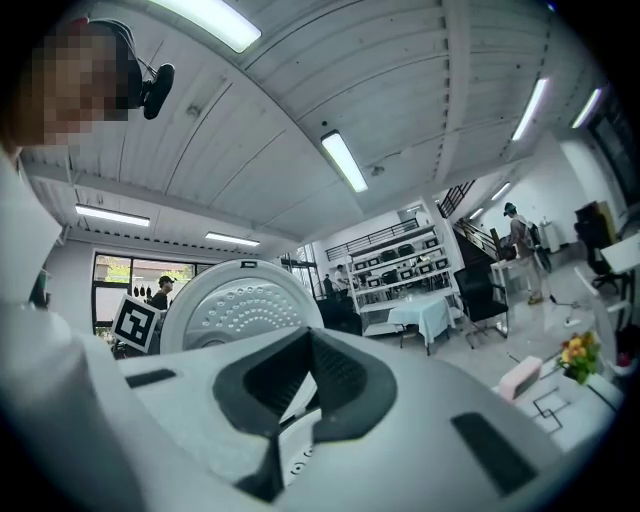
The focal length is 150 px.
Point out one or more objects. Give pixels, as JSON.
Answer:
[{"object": "inner plate", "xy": [235, 300]}]

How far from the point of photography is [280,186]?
2216mm

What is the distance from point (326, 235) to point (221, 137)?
126.02 inches

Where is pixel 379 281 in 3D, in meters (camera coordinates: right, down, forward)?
(1.349, 0.514, 2.833)

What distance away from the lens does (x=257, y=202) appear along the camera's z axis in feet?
8.05

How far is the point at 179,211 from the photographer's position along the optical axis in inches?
72.48

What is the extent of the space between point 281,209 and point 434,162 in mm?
3064

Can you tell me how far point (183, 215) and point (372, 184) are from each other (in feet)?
11.04

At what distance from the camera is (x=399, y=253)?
2669mm

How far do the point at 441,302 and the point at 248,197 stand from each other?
330.7 cm

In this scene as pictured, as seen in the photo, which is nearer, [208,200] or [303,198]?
[208,200]

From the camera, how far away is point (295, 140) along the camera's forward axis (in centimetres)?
149.4

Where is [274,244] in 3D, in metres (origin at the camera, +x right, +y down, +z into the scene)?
(-1.107, -0.335, 4.422)

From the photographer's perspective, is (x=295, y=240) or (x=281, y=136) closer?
(x=281, y=136)

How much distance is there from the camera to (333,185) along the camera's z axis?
7.946 ft

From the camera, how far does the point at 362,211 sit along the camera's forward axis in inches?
131.73

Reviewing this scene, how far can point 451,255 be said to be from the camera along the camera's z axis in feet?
7.38

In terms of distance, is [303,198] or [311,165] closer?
[311,165]
